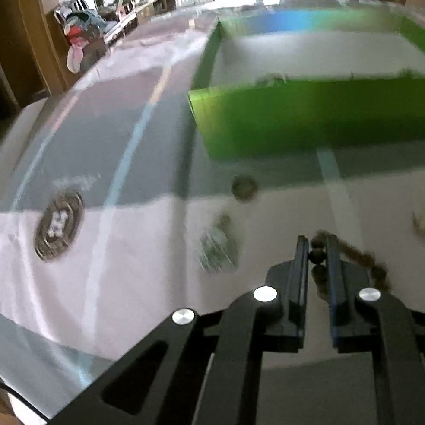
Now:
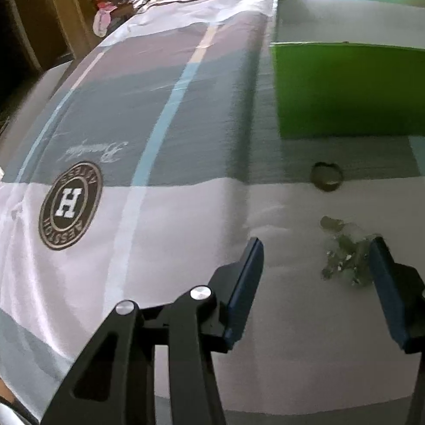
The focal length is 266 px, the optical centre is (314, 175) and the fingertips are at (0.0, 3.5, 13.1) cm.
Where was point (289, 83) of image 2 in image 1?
[210, 121]
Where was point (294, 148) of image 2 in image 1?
[223, 168]
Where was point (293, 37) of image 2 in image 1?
[220, 79]
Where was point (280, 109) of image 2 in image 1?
[204, 139]
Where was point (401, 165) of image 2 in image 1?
[308, 174]
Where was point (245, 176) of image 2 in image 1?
[185, 194]
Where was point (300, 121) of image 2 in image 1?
[225, 148]
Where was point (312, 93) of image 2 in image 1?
[231, 126]
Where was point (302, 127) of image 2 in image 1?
[227, 152]
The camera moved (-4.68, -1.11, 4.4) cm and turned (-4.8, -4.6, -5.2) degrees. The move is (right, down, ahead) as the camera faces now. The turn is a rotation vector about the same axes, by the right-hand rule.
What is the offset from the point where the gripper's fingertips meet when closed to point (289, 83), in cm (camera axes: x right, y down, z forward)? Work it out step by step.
Match in image 1: (210, 121)
Lens distortion: too large to triangulate
Depth ~ 14.6 cm
Right of the camera ~ -1.5 cm
Down from the camera ~ -5.3 cm
From the fingertips = (right, down, depth) - fingertips = (-1.5, -5.3, 14.6) - (0.0, 3.5, 13.1) = (-1.5, -8.8, 1.5) cm
Between the fingers? no
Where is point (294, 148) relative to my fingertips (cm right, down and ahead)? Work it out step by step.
Match in image 1: (223, 168)
Lens distortion: too large to triangulate
Depth ~ 18.1 cm
Right of the camera = (x - centre x) * depth / focal length = (294 - 314) * 18.1 / 266 = -1.4 cm
Down from the camera = (y - centre y) * depth / focal length = (148 - 175) * 18.1 / 266 = -1.8 cm
From the fingertips = (right, down, depth) - fingertips = (-1.4, -1.8, 18.1) - (0.0, 3.5, 13.1) = (-1.4, -5.3, 5.0) cm
Between the fingers? no
